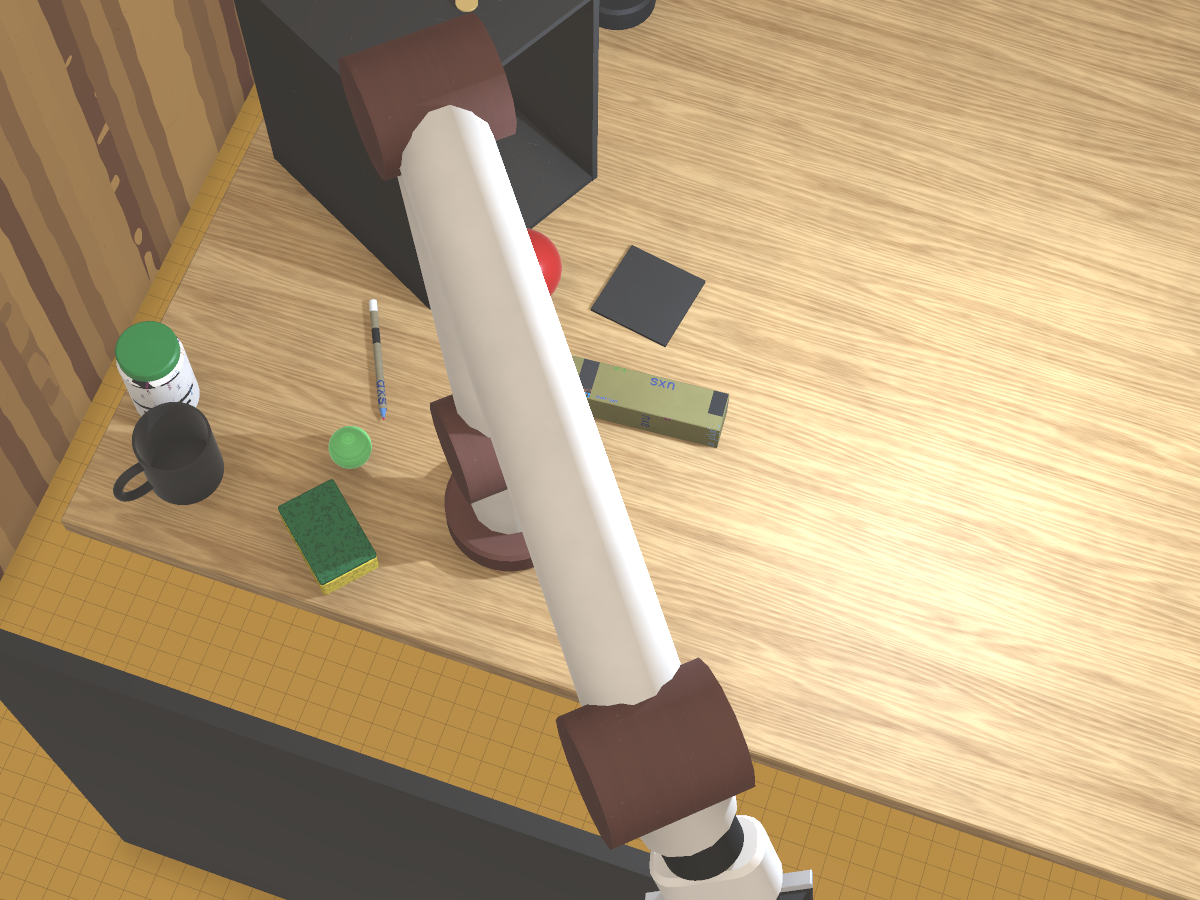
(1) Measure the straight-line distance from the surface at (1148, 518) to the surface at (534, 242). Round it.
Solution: Around 2 ft.
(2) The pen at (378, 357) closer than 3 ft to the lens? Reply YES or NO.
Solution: NO.
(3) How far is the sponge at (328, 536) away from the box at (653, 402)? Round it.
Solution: Around 1 ft.
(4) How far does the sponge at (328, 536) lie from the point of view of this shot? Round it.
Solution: Around 6 ft.
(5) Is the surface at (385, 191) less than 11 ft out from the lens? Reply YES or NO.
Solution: YES.
